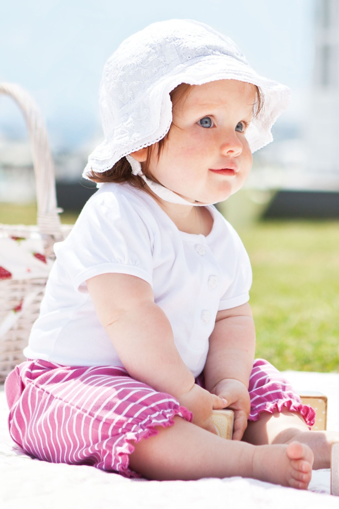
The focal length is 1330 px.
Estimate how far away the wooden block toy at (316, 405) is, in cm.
161.1
